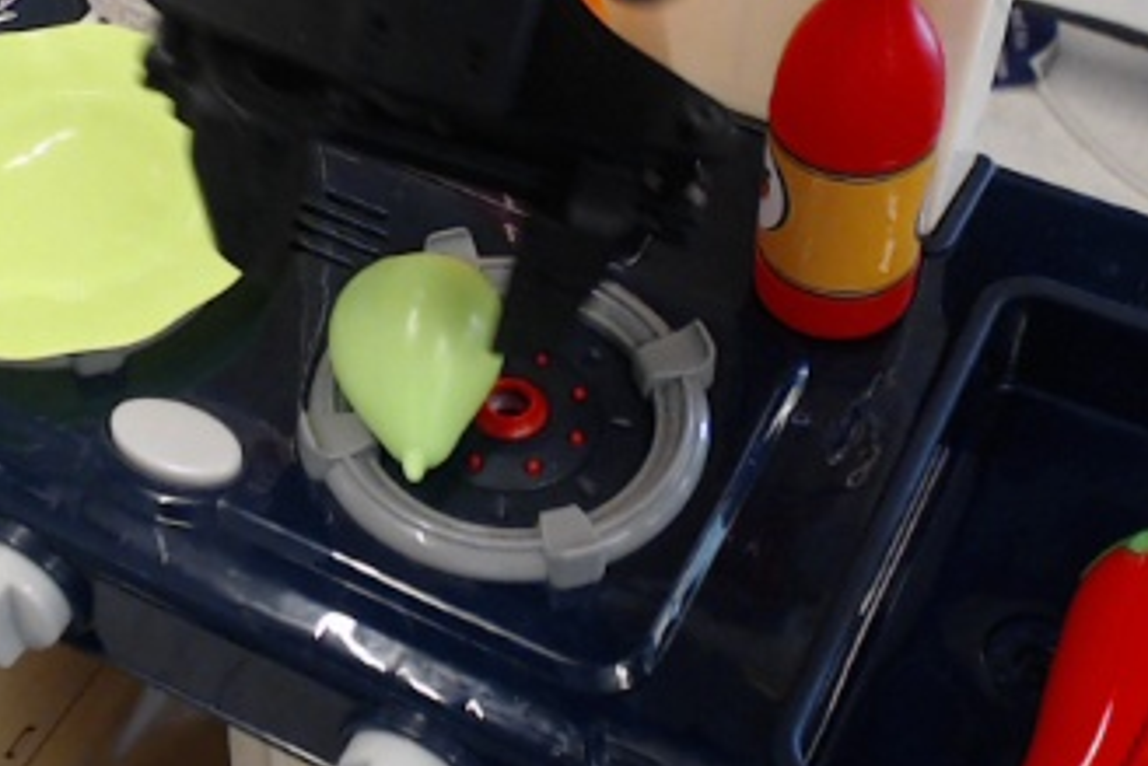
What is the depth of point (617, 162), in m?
0.360
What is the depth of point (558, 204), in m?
0.362
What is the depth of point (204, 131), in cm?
36.8
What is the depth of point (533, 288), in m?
0.379
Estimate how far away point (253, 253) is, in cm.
39.9
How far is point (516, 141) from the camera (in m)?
0.369
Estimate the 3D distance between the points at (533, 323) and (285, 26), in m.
0.075
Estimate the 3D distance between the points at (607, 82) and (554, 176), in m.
0.020
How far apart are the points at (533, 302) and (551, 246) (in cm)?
1.9
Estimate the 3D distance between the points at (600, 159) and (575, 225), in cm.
1.2
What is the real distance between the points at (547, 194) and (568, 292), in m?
0.022
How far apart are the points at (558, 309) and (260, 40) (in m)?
0.075
